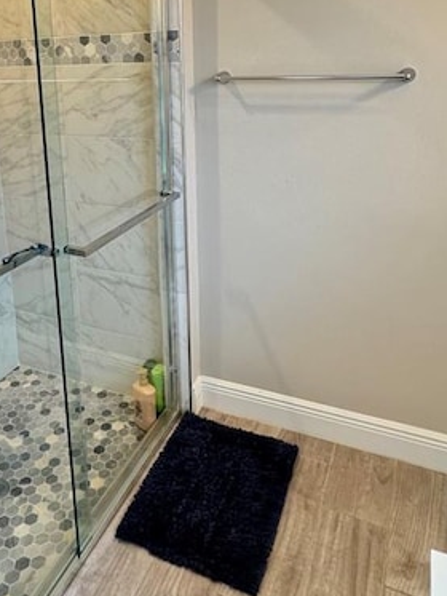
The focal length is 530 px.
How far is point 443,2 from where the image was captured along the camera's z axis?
56.9 inches

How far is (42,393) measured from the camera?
227 cm

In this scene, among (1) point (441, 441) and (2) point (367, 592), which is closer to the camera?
(2) point (367, 592)

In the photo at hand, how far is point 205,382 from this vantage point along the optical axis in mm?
2250

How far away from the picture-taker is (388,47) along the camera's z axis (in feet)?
5.03

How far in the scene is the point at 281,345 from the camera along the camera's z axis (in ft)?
6.83

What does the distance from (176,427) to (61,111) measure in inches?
49.1

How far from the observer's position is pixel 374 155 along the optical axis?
1692mm

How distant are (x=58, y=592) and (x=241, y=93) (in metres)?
1.53

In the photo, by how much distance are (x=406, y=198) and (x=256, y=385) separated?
899mm

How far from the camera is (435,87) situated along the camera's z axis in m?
1.55

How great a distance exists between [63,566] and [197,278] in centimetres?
97

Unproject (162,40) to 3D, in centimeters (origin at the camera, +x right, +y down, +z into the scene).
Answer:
(-20, -88, 167)

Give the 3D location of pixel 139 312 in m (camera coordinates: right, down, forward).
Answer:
(-0.34, 0.03, 2.12)

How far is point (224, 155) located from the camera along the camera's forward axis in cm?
184

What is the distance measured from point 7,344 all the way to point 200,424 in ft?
2.92

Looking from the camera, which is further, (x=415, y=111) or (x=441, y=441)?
(x=441, y=441)

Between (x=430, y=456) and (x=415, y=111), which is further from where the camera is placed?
(x=430, y=456)

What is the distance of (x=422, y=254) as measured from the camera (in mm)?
1780

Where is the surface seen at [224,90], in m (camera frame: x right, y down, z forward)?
(0.00, -0.72, 1.73)

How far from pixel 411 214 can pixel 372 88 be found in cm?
41
